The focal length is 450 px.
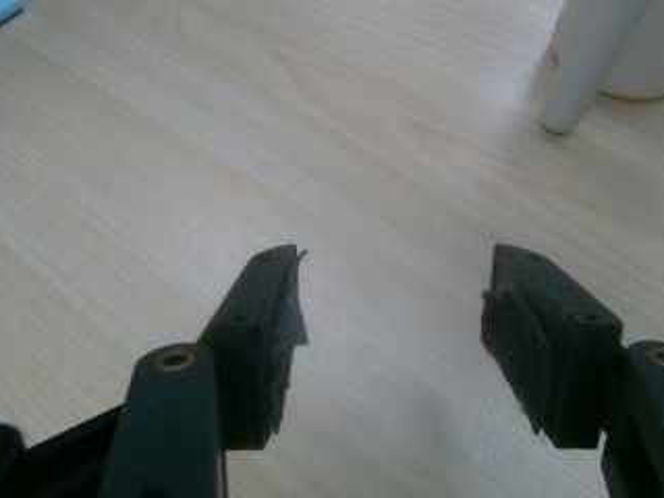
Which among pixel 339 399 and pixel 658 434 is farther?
pixel 339 399

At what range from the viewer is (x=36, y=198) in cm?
19.6

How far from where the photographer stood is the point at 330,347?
15.6 cm

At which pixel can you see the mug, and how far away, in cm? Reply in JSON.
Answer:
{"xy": [640, 48], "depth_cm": 18.5}

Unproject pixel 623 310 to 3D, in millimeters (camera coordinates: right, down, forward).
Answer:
(105, 22, 156)

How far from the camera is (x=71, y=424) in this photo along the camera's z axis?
0.147 meters

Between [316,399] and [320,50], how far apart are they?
7.01 inches

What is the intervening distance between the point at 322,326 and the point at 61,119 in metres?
0.165

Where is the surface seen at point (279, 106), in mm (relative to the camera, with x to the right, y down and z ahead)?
(-25, -68, 218)

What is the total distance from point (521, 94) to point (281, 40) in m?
0.129

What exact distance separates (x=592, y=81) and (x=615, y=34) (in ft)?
0.070

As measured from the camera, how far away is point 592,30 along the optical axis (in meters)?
0.156

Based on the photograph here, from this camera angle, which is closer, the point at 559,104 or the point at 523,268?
the point at 523,268

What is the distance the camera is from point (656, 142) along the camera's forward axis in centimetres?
19.6

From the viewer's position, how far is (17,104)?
8.92 inches

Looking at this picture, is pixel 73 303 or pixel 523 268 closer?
pixel 523 268

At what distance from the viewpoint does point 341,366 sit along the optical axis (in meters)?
0.152

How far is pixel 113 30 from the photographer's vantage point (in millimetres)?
254
